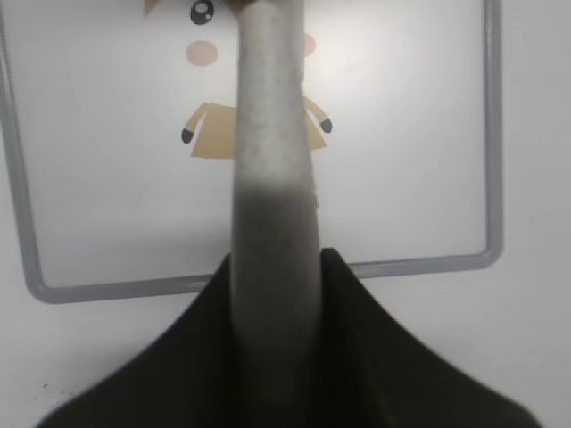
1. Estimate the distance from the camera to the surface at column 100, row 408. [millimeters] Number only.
58
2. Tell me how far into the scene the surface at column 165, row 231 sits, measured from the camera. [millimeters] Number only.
202
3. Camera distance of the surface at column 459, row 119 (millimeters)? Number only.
190
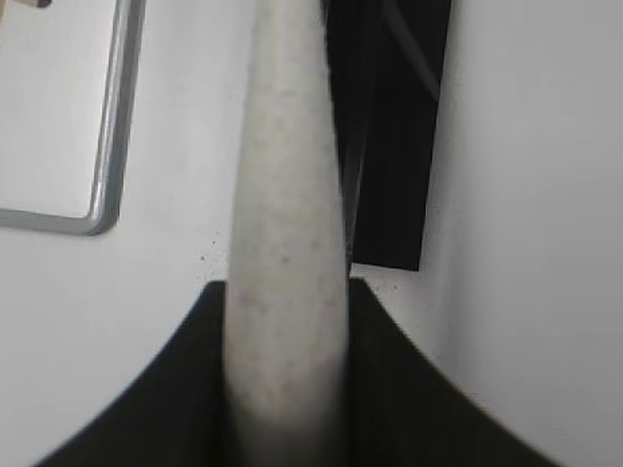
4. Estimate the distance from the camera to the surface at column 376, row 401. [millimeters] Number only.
81
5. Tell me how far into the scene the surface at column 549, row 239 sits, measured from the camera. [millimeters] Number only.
289
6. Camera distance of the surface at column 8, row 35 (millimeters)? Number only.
298
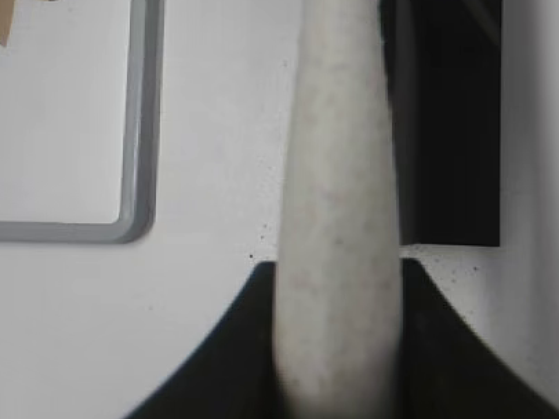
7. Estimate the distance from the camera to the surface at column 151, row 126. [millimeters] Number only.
285
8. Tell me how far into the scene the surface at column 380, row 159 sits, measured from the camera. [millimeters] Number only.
99
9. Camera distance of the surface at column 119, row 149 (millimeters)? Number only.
284
